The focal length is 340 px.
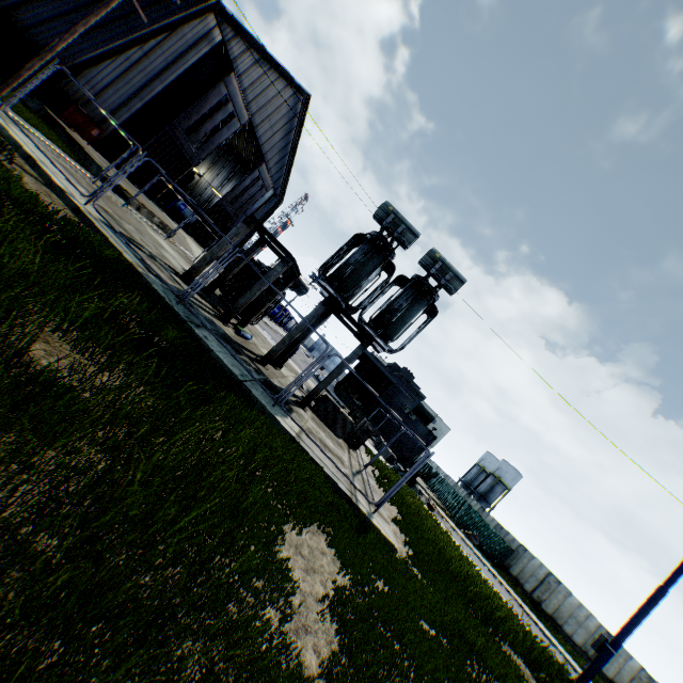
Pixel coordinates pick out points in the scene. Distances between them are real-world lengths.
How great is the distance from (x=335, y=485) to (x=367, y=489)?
2.92 meters

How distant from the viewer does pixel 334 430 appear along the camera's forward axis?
14.5 metres

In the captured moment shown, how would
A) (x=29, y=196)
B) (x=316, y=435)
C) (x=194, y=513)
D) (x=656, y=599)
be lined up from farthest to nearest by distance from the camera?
(x=656, y=599)
(x=316, y=435)
(x=29, y=196)
(x=194, y=513)

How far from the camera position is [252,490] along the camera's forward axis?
4.27 meters

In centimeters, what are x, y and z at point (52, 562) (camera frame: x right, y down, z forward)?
(-166, 127, 196)

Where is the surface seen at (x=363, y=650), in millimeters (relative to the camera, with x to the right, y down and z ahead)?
(238, 3364, 3719)

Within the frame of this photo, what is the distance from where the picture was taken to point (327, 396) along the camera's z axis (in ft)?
47.6

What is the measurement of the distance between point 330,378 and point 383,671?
9.33m

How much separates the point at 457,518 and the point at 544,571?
27.1 ft

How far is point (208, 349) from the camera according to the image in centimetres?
839

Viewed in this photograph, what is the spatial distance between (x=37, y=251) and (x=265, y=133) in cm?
3223

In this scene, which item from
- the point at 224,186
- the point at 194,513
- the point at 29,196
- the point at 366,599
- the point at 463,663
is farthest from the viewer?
the point at 224,186

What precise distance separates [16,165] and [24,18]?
17.4m

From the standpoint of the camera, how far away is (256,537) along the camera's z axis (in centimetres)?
382

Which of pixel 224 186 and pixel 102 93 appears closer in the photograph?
pixel 102 93

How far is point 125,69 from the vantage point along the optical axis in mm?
18891

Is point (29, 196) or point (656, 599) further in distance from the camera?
point (656, 599)

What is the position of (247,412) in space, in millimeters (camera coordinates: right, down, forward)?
(-1894, 1423, 6848)

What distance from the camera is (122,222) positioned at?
11922 mm

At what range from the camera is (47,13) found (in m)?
17.2

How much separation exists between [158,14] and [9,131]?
15588 millimetres

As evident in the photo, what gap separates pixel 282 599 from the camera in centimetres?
337

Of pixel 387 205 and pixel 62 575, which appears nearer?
pixel 62 575
